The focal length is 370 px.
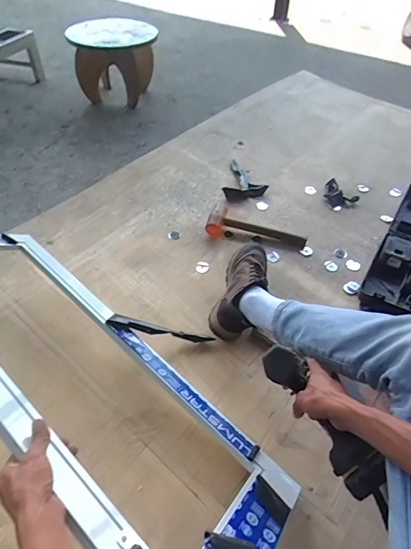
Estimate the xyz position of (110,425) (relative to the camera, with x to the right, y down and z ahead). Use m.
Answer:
(-0.180, 0.286, 0.693)

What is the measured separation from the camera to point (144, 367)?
708 mm

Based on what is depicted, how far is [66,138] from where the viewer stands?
1383mm

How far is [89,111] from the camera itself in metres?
1.507

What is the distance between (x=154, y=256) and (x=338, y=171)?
73.8 cm

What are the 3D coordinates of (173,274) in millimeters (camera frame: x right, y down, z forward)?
(-83, -1, 957)

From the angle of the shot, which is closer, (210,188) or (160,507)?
(160,507)

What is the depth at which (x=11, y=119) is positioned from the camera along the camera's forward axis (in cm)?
150.1

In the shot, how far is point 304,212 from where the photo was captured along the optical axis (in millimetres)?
1119

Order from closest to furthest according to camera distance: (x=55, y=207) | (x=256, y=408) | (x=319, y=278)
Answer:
(x=256, y=408)
(x=319, y=278)
(x=55, y=207)

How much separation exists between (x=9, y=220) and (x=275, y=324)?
2.729 feet

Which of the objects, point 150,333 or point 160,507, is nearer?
point 160,507

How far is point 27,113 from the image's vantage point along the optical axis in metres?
1.535

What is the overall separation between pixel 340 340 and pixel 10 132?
4.816 feet

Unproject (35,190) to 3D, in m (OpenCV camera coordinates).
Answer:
(-0.548, -0.269, 1.180)

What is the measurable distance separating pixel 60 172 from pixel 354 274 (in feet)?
3.265

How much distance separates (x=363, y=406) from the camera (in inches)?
17.95

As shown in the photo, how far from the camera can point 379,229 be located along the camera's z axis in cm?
107.2

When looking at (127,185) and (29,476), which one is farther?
(127,185)

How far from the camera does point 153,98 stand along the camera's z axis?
1.594 metres

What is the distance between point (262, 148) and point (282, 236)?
1.600 ft

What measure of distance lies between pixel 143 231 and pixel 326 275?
0.526 metres

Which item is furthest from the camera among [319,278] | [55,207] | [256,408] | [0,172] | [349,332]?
[0,172]
